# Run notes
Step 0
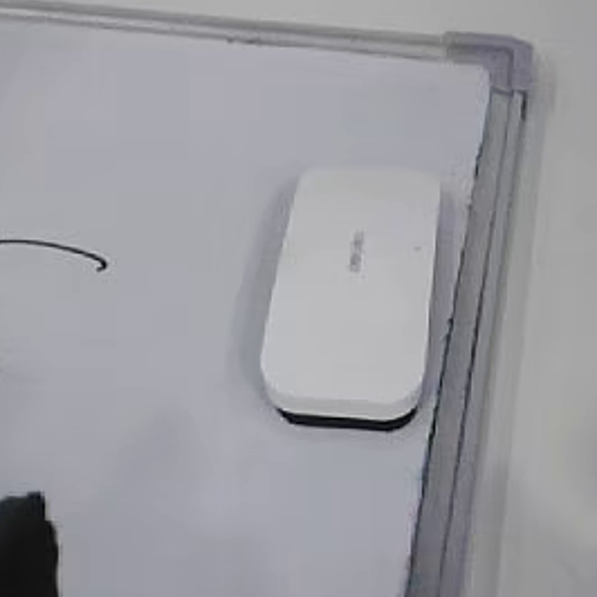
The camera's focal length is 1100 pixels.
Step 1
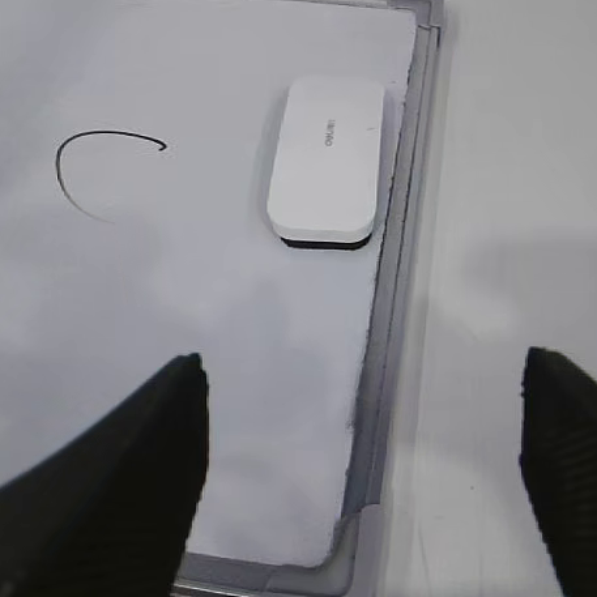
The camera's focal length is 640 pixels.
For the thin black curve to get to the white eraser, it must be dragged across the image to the right.
